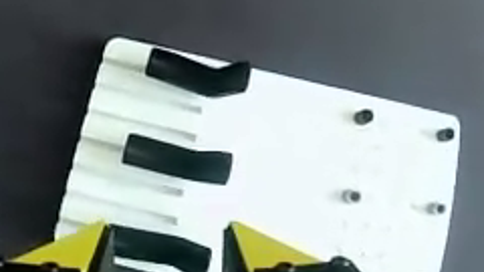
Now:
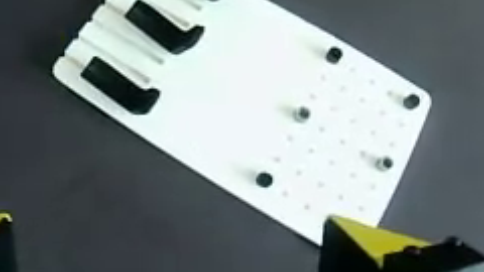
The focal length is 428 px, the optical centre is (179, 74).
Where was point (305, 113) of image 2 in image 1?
[355, 193]
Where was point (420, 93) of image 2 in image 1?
[450, 123]
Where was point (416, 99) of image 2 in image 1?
[449, 132]
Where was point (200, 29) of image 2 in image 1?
[227, 154]
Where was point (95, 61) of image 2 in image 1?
[116, 230]
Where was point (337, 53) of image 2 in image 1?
[367, 114]
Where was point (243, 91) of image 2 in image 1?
[283, 194]
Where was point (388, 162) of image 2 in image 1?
[438, 205]
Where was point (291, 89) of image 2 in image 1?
[334, 171]
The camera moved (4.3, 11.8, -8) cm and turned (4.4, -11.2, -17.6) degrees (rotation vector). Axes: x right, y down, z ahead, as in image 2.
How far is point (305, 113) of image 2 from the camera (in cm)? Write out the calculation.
Match in image 1: (355, 193)
Lens distortion: too large to triangulate
Depth by eye: about 32.5 cm
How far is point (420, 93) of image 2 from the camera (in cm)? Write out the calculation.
Match in image 1: (450, 123)
Lens distortion: too large to triangulate
Depth by eye: about 33.0 cm
